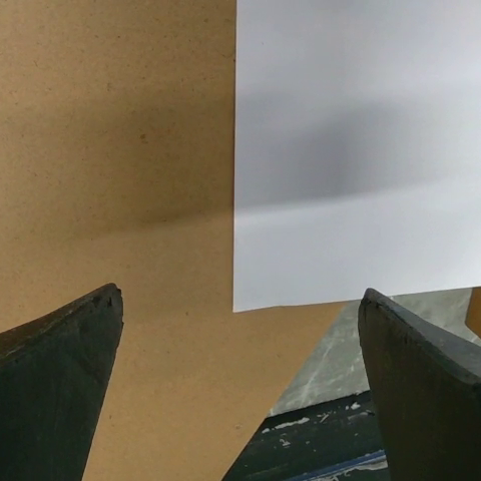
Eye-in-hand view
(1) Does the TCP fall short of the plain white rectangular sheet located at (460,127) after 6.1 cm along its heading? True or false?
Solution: True
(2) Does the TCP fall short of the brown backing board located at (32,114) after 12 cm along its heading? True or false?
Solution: False
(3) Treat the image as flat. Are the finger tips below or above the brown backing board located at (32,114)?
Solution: Below
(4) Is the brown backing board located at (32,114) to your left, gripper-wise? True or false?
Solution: True
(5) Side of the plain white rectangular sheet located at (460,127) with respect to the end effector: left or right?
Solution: Right
